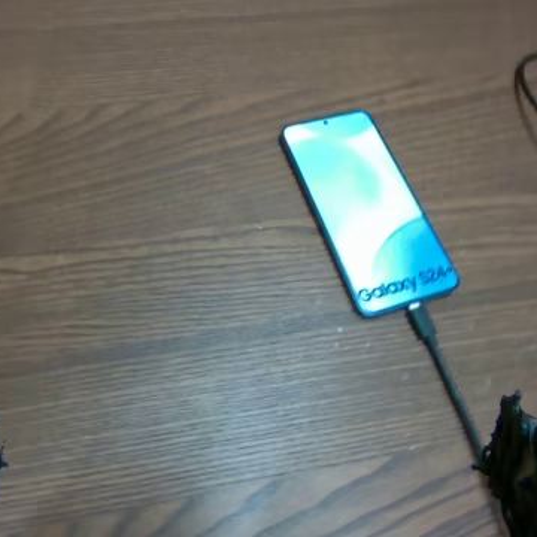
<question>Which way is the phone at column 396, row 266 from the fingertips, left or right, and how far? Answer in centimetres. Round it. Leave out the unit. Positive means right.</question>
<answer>11</answer>
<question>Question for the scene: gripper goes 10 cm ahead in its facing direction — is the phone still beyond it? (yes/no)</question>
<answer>yes</answer>
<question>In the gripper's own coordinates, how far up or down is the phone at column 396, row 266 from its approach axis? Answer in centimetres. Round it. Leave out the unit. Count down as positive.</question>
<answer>7</answer>
